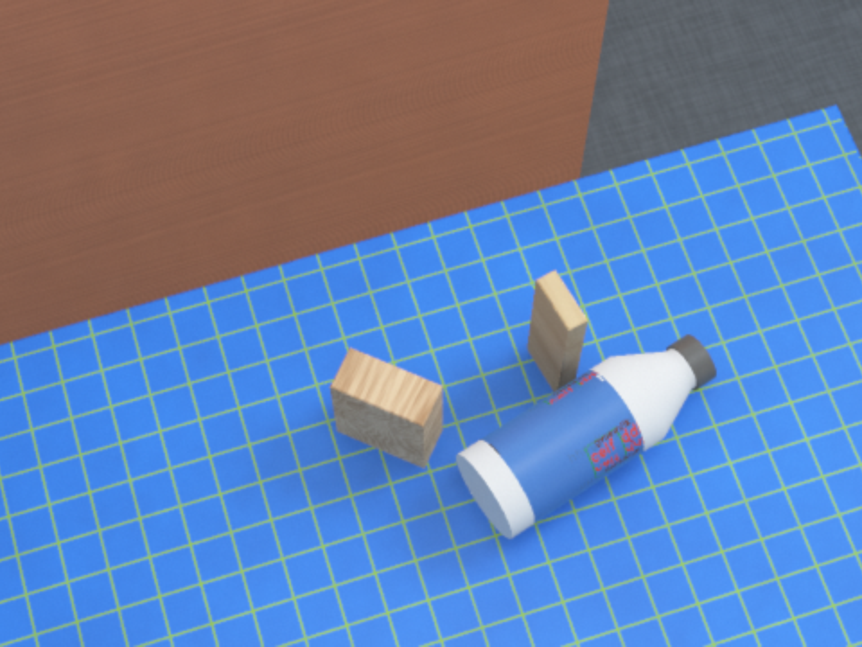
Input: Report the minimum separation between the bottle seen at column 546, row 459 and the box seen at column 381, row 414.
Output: 1.7 centimeters
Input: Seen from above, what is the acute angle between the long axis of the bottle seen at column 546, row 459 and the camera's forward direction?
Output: 57°
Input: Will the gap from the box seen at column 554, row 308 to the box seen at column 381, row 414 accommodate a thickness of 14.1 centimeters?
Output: No
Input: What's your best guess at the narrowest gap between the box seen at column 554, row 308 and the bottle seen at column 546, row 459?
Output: 0.5 centimeters
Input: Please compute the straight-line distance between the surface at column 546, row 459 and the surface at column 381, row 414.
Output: 9.3 centimeters
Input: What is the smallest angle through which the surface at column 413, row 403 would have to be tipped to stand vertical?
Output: 90°
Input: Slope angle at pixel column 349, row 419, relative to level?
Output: 90°
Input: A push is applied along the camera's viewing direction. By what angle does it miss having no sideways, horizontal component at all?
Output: 23°
